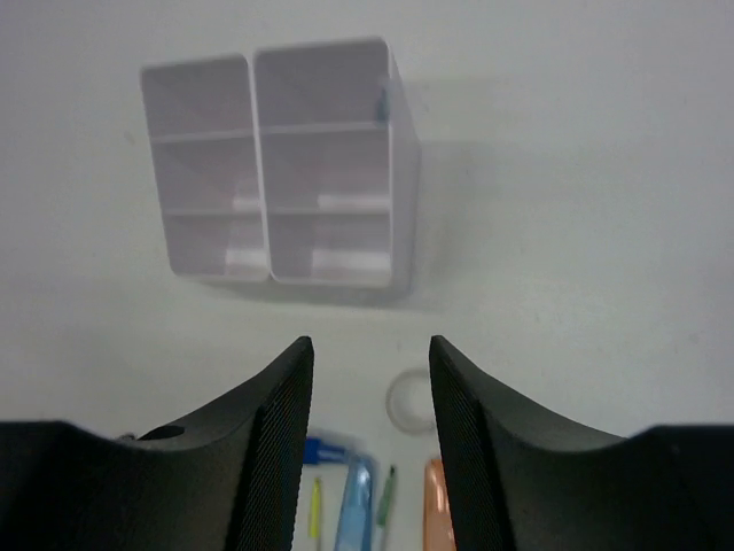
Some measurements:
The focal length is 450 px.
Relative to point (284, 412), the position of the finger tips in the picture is higher.
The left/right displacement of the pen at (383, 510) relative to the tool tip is 0.7cm to the right.
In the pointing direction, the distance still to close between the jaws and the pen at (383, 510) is 0.6cm.
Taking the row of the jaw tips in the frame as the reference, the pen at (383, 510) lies below it.
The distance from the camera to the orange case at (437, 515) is 33.3cm.
